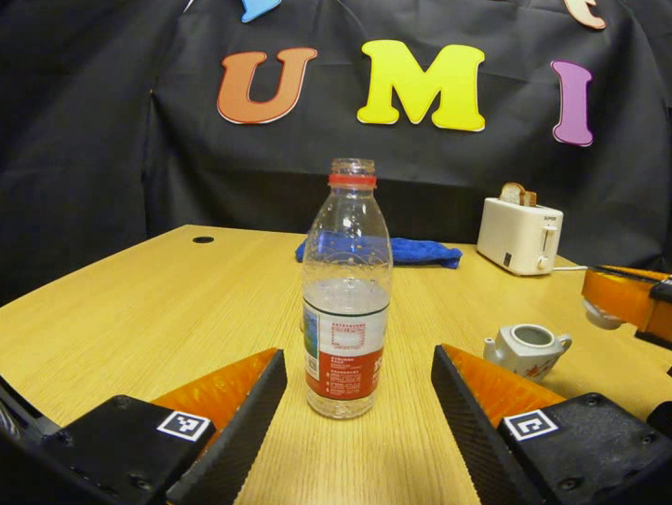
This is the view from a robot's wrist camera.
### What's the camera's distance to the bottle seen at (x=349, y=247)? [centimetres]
16.0

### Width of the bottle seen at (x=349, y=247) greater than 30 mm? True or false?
true

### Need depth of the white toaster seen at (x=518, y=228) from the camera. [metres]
0.521

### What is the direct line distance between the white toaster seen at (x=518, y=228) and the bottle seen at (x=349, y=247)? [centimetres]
47.2

